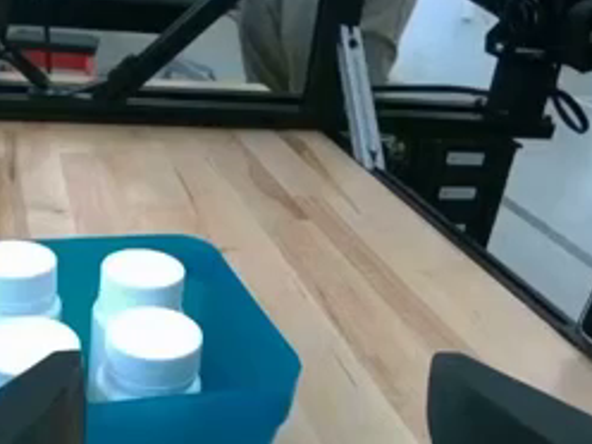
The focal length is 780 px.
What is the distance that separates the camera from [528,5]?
90.5 centimetres

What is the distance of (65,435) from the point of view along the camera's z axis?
0.286 feet

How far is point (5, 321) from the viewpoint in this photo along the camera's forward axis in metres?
0.286

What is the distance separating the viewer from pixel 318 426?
0.422 m

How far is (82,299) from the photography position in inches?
15.33

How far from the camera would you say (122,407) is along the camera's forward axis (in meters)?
0.284

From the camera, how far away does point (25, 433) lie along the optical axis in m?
0.075

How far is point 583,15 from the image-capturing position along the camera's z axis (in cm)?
86.3
